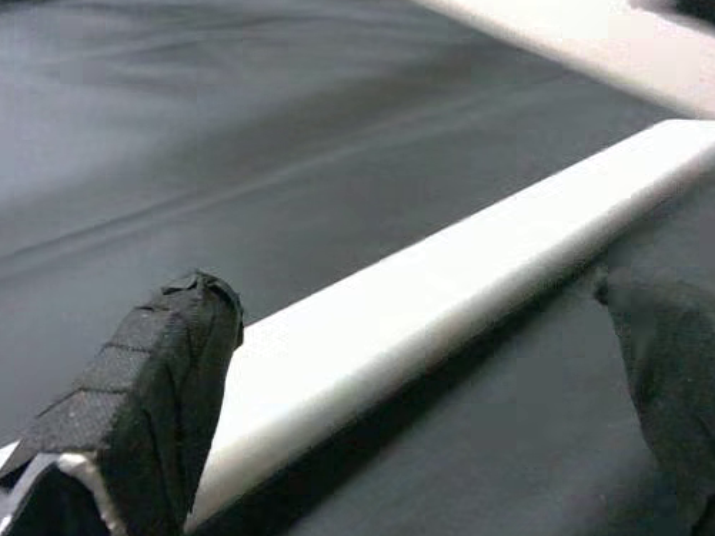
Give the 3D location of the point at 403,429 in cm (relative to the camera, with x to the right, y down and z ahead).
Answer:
(1.4, 5.0, 18.1)

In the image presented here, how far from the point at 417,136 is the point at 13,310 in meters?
0.224

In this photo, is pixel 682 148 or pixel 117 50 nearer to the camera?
pixel 682 148

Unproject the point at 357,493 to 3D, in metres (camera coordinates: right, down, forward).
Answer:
(0.000, 0.063, 0.164)

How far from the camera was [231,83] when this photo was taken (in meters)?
0.397

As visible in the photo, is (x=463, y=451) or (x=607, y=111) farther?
(x=607, y=111)

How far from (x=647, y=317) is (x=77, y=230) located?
242 mm

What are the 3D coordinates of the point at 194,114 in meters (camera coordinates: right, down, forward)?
(-0.100, -0.094, 0.357)

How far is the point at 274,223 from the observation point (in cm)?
26.9

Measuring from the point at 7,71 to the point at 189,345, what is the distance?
0.403m

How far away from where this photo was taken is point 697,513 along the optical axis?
7.6cm

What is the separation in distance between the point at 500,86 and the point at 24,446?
403 mm

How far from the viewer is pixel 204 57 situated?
432mm

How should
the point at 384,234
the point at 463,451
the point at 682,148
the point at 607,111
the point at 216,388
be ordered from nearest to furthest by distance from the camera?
the point at 216,388
the point at 463,451
the point at 384,234
the point at 682,148
the point at 607,111

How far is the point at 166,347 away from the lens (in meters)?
0.075

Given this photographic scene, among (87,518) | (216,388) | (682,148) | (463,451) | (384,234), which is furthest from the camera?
(682,148)

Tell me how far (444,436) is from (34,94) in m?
0.337

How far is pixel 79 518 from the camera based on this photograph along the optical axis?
63 mm

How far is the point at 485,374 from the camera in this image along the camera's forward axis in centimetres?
19.8

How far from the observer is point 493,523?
16.0 centimetres

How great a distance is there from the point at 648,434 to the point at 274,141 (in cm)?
27.7

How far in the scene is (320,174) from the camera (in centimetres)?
30.3
